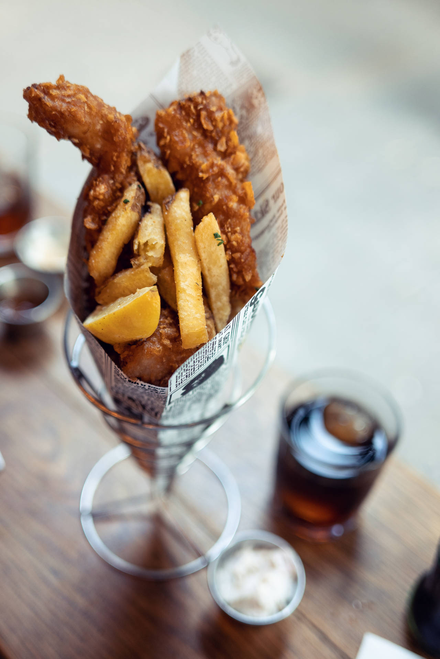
> How long is the french fry at [185, 269], as best you can tell in centimetres? Roughly is fine. Write numbers in words.
eight centimetres
> How long is the glass tumbler at [332, 450], as best you can tell in centimetres? Roughly is fine. Write numbers in words.
eleven centimetres
> What depth would a depth sensor at the camera report for the metal cone holder at [157, 457] in centimetres? Roughly is fine. Write numbers in words.
fifty-three centimetres
> From this photo, how wide is the small metal ramekin at [265, 543] in centimetres? Roughly is fine. Write numbers in words.
six centimetres
> Depth to the french fry at [185, 269], please. Use centimetres. Roughly is fine. Write numbers in words.
forty-five centimetres
> Test: the french fry at [185, 269] width greater than 3 centimetres?
no
